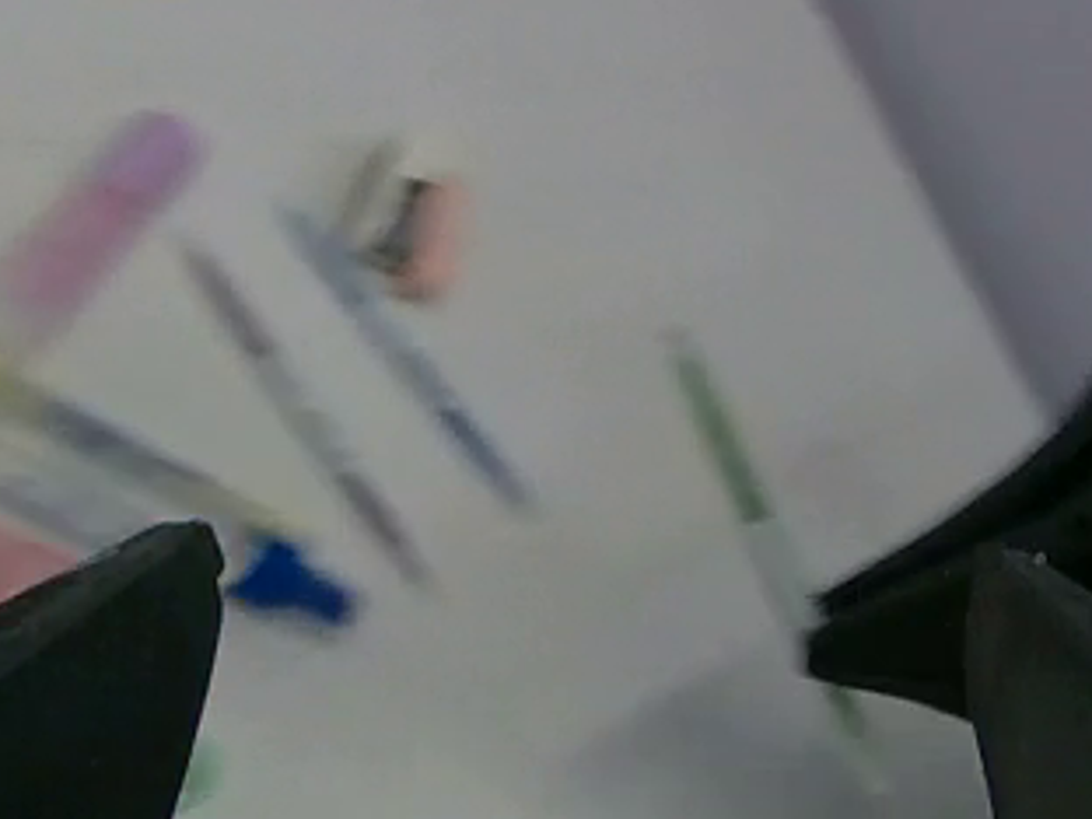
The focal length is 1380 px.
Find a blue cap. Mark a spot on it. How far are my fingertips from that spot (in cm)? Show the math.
Where the fingertips would meet: pixel (581, 568), depth ~ 14.9 cm
Blue cap: pixel (281, 579), depth ~ 42.5 cm
Forward = object depth - fingertip depth = 42.5 - 14.9 = 27.6 cm
Right of the fingertips ~ -10.4 cm
Down from the fingertips ~ 3.4 cm
Straight-line distance = sqrt(forward**2 + right**2 + down**2) = sqrt(27.6**2 + (-10.4)**2 + 3.4**2) = 29.7 cm
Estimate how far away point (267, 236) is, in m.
0.51
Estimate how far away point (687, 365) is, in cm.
64.0
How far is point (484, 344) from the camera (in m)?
0.56
